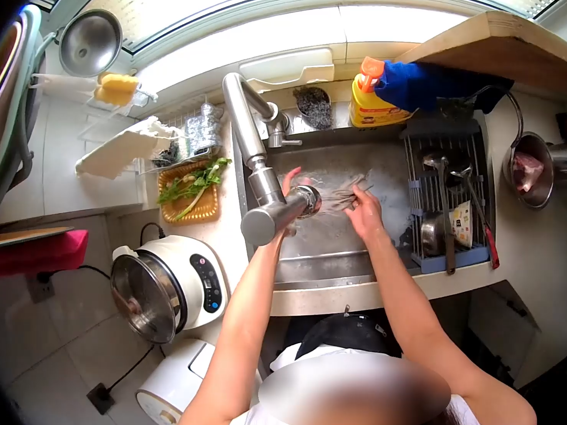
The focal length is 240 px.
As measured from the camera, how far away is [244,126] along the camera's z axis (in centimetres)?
23.1

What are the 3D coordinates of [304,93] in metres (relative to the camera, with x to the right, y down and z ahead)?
(0.037, -0.257, 0.465)

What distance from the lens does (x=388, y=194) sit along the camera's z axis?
0.696 metres

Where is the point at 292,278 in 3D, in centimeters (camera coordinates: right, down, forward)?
(2.6, 21.8, 76.1)

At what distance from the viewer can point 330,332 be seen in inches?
18.65

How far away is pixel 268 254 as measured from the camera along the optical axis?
0.452 metres

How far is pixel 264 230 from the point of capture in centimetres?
16.9

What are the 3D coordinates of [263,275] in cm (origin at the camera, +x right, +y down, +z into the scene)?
(-3.9, 11.7, 42.9)

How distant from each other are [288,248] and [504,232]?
0.685 metres

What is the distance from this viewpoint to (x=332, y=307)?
540 mm

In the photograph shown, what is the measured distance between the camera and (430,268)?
49.8 cm

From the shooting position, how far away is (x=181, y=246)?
0.583m

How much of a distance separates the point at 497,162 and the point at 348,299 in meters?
0.549

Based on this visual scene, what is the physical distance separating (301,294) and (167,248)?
37.4cm

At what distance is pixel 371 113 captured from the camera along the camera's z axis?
38.7cm
